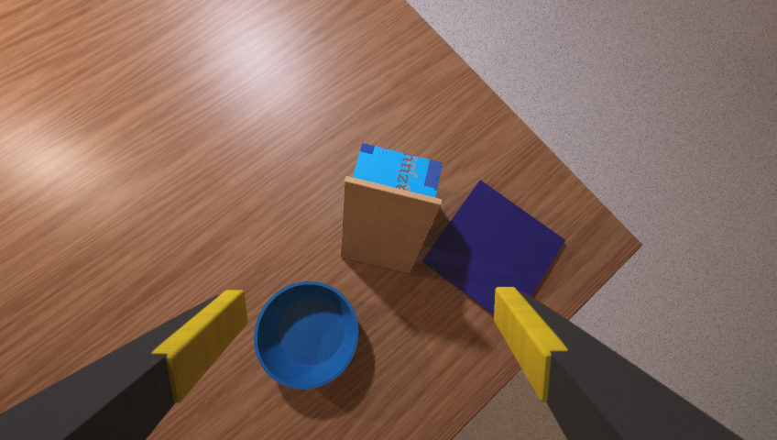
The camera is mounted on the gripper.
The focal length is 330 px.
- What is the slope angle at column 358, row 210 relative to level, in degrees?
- 68 deg.
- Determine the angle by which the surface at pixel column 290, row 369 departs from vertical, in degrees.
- 33 deg.
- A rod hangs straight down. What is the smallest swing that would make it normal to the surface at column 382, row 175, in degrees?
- 0 deg.
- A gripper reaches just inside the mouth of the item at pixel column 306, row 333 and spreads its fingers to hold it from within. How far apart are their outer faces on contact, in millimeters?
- 83 mm.
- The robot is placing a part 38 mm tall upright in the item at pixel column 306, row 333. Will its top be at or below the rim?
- No.
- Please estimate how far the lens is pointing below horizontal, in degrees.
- 77 deg.
